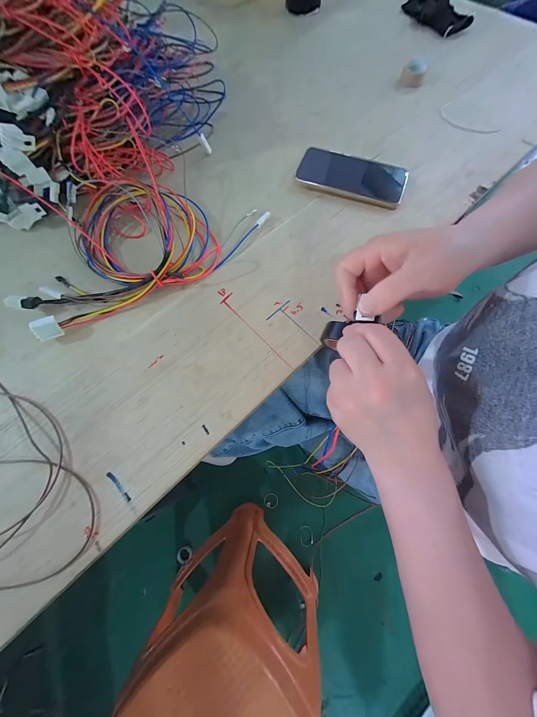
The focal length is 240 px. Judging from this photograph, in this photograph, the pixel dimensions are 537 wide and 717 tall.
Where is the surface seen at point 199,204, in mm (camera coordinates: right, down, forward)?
(-102, -231, 363)

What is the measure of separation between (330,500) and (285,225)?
88.3cm

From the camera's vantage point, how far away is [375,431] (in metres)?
0.176

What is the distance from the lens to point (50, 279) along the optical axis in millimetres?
341

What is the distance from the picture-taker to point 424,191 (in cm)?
35.8

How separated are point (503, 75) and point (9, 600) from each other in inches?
41.16

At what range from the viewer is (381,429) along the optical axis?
0.571 feet

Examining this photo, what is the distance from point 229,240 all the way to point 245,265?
0.049m

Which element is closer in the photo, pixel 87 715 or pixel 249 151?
pixel 249 151

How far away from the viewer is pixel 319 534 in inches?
32.11

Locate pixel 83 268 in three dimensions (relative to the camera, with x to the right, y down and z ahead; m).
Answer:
(-0.253, -0.125, 0.339)

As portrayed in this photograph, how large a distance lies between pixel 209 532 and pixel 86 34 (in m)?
1.179

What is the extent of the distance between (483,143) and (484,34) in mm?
333

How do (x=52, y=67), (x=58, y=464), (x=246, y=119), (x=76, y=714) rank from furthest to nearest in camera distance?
(x=76, y=714) → (x=246, y=119) → (x=52, y=67) → (x=58, y=464)

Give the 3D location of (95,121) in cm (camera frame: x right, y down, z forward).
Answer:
(-24.1, -33.2, 34.3)

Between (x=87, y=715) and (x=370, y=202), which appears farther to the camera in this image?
(x=87, y=715)

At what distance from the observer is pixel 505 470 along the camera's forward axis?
166 mm

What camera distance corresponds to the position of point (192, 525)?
0.895m

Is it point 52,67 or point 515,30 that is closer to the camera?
point 52,67

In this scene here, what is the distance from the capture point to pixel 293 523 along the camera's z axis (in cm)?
82.9

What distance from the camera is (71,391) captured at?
0.948ft

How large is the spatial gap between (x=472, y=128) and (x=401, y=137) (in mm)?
129

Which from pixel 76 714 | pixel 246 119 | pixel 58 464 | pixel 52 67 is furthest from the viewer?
pixel 76 714
